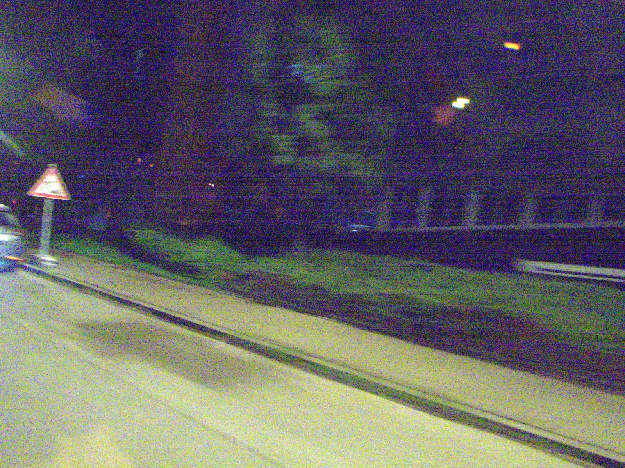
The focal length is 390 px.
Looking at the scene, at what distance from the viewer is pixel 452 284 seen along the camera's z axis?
8.73m

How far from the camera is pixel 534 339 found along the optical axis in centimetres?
679

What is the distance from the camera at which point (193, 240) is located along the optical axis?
39.9 ft

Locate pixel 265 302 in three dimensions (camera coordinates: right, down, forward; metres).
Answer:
(-1.05, 1.47, 8.59)

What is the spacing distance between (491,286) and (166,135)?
46.8 ft

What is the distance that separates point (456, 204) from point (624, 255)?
10923 mm

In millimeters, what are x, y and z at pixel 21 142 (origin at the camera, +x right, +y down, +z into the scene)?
(-11906, -3602, 15940)

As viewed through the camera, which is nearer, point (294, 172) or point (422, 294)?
point (422, 294)

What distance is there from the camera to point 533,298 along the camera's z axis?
26.7 feet

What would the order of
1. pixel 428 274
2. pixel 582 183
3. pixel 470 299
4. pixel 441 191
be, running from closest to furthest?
pixel 470 299 → pixel 428 274 → pixel 582 183 → pixel 441 191

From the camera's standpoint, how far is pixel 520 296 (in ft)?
25.7

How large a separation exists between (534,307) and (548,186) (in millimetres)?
12362

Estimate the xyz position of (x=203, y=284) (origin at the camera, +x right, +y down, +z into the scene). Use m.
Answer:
(-2.74, 1.23, 9.68)

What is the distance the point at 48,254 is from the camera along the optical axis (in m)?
12.3

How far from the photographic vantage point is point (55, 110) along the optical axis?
50.8 feet

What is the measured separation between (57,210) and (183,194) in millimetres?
6361

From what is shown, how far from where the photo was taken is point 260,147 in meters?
10.8

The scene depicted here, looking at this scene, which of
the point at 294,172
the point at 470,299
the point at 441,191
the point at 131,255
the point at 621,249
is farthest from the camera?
the point at 441,191

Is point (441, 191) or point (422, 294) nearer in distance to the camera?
point (422, 294)

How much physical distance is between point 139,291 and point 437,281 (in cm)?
651

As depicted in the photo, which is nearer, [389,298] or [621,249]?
[389,298]

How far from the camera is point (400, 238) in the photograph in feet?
70.5

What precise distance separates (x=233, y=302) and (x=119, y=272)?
4.17 meters
